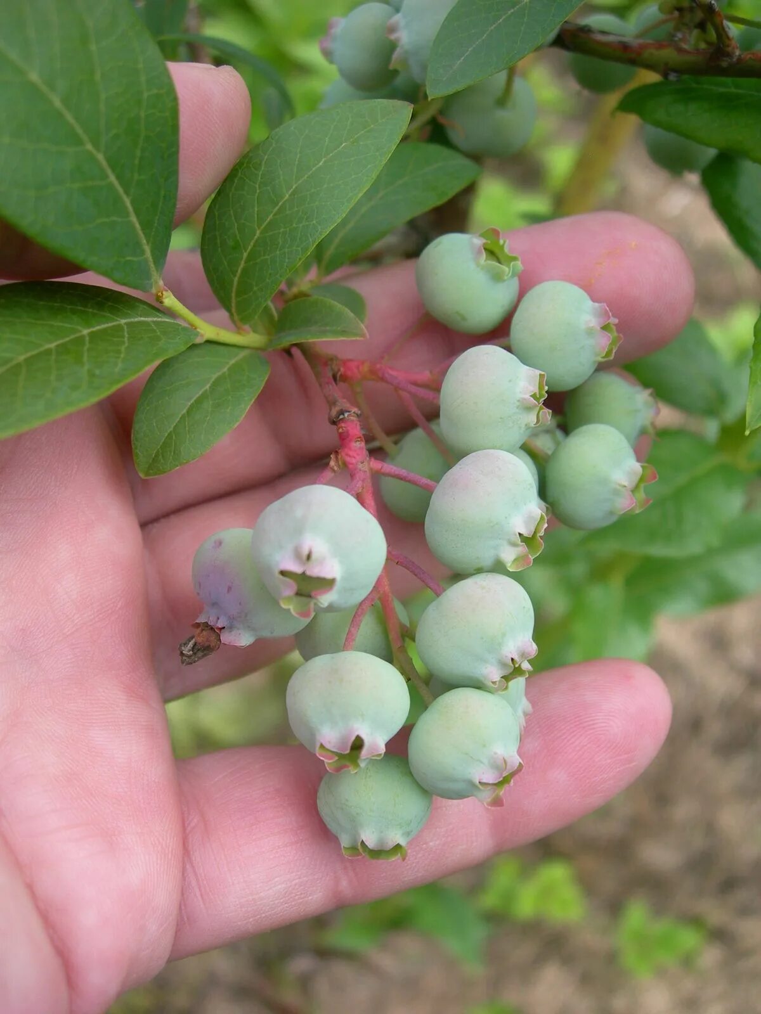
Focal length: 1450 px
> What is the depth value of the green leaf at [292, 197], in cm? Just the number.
18.4
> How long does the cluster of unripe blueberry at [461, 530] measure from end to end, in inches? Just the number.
2.9
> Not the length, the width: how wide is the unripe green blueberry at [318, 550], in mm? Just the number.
15
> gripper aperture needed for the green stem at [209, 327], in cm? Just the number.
0.2
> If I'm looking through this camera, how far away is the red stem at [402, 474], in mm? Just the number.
188
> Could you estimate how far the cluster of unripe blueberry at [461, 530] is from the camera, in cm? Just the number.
17.7
